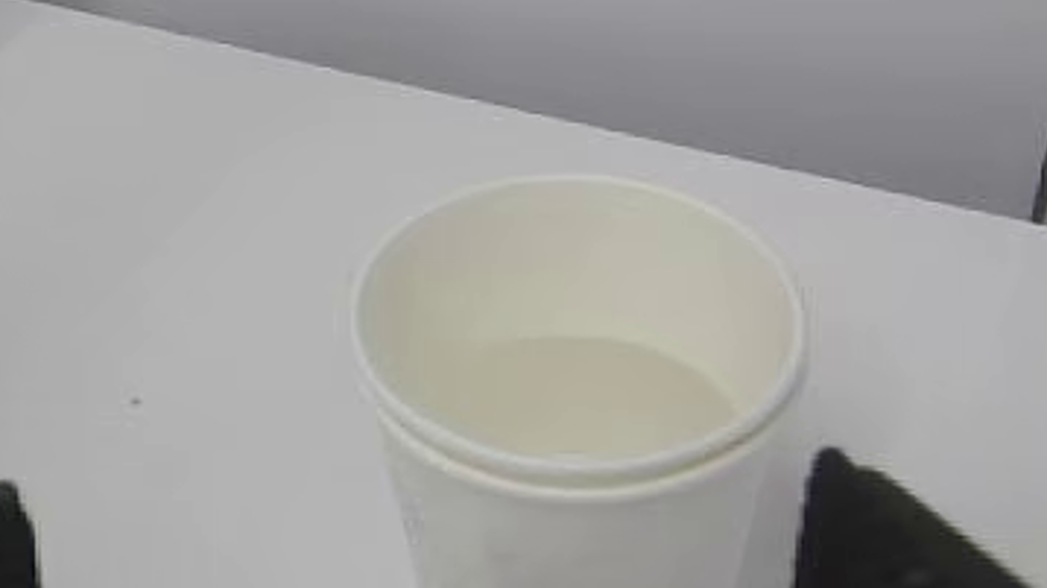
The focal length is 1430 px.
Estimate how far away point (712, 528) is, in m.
0.217
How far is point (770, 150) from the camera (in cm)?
45.4
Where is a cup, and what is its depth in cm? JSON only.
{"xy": [583, 346], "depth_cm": 26.8}
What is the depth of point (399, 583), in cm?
29.4
